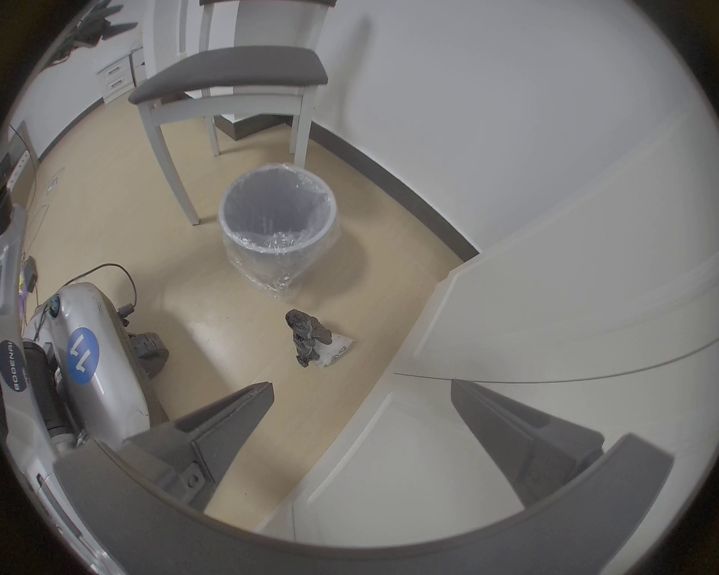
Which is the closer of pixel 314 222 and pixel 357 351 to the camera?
pixel 314 222

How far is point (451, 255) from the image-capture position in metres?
0.791

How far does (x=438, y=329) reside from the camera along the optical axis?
16.74 inches

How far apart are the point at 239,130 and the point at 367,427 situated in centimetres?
114.5

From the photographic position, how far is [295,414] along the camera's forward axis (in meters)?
0.426

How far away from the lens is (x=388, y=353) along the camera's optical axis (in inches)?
22.09

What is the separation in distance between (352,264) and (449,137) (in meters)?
0.529

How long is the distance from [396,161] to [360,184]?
0.178 m

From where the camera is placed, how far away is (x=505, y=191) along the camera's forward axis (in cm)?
49.7

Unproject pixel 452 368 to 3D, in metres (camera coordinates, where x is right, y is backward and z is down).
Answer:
(0.153, -0.289, 0.133)

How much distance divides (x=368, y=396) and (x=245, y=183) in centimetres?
59.7

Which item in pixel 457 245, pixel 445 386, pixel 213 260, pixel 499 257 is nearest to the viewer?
pixel 445 386

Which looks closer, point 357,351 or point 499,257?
point 499,257

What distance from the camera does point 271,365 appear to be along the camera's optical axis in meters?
0.449

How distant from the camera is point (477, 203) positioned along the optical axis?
0.589 m

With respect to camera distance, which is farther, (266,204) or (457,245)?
(457,245)

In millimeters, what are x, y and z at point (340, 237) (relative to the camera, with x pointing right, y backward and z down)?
(-65, -641, -171)

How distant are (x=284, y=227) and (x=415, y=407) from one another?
50.9 cm

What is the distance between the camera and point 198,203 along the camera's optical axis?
1.675ft

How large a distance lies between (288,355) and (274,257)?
281 mm

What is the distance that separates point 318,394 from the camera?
461 millimetres

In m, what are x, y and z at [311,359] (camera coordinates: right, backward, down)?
(-0.111, -0.426, 0.164)

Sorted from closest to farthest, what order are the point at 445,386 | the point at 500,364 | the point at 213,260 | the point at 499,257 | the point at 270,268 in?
the point at 500,364 < the point at 445,386 < the point at 270,268 < the point at 499,257 < the point at 213,260
